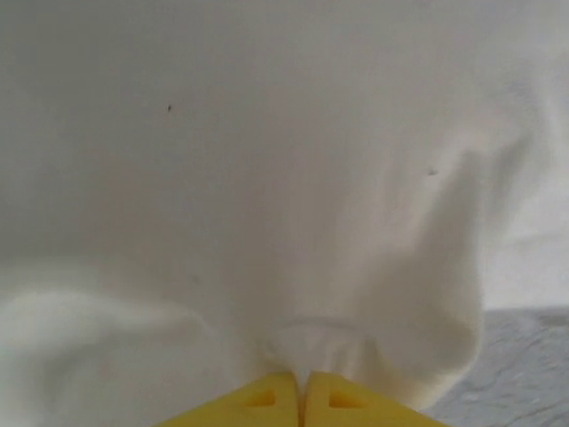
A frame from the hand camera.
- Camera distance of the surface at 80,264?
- Roughly 12 centimeters
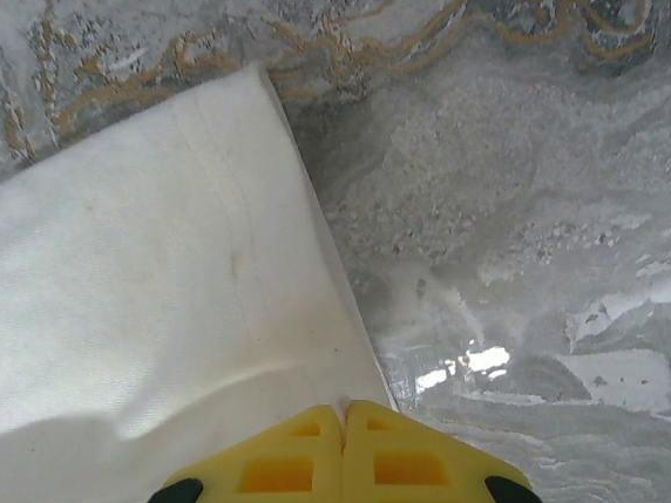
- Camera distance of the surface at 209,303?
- Roughly 12 centimeters
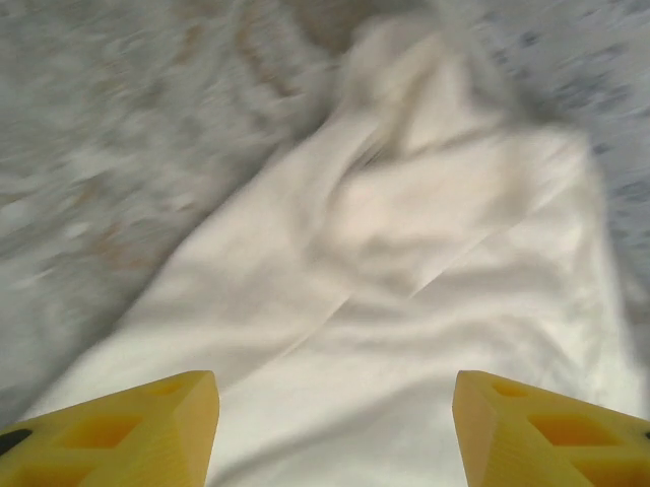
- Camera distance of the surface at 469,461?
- Roughly 8 centimeters
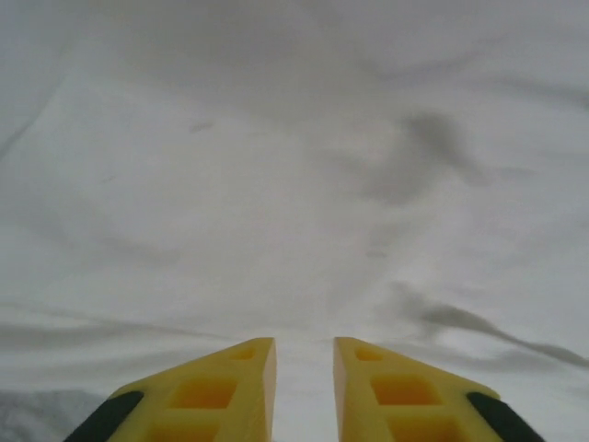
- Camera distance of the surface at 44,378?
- Roughly 19 centimeters
